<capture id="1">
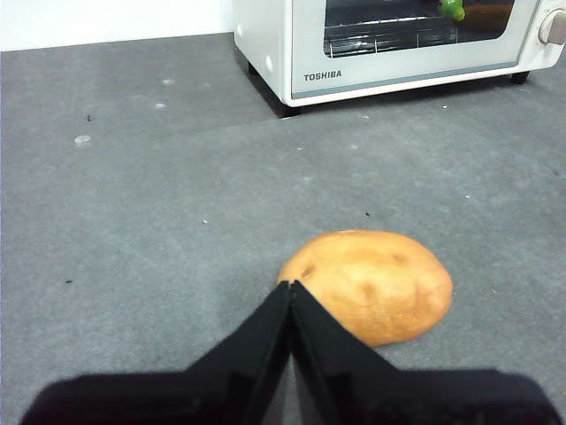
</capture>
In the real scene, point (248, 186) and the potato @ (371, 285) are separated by 18 cm, point to point.
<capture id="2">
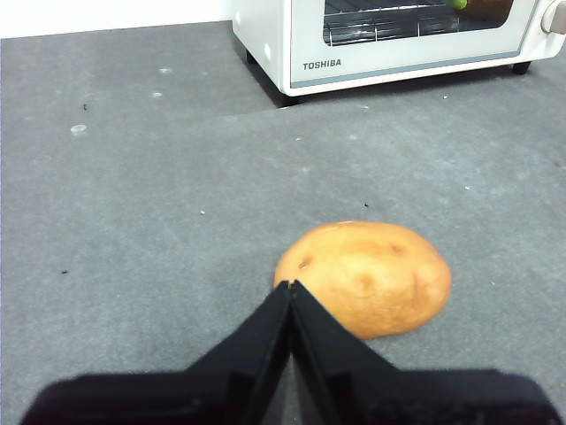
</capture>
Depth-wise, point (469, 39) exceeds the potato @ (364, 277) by 26 cm.
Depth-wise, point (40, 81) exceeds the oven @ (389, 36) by 7 cm.
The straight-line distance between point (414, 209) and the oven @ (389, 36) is 21 cm.
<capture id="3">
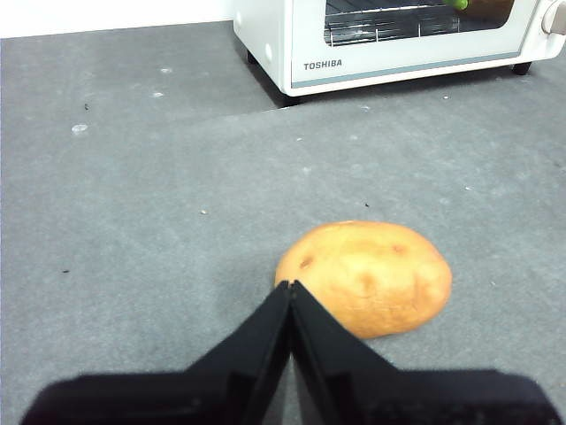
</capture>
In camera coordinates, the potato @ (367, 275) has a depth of 19 cm.
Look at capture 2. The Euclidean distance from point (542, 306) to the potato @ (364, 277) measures 13 cm.
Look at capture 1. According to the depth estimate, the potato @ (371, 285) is 19 cm from the camera.
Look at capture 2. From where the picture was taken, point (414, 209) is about 32 cm away.
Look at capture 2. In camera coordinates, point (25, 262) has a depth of 27 cm.
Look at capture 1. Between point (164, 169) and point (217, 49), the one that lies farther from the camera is point (217, 49).
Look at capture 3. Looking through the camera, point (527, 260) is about 28 cm away.
